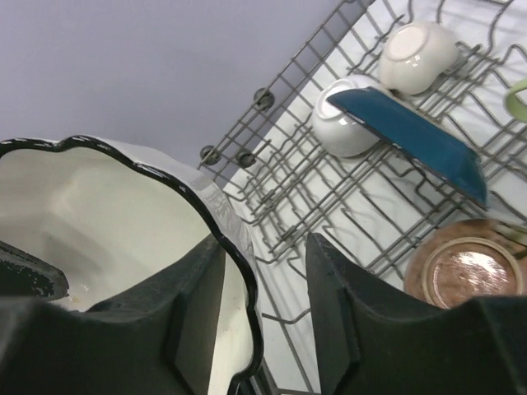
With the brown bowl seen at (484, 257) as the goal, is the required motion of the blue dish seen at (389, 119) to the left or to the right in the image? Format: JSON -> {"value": "right"}
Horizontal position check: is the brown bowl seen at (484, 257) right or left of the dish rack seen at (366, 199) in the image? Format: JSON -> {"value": "right"}
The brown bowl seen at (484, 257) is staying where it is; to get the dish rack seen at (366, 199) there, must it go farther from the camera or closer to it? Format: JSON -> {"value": "closer"}
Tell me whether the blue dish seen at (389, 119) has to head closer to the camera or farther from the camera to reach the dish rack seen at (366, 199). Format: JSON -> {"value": "farther"}
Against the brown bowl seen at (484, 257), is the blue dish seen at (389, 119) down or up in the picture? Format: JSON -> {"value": "up"}
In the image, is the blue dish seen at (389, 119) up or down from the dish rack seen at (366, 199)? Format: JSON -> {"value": "up"}
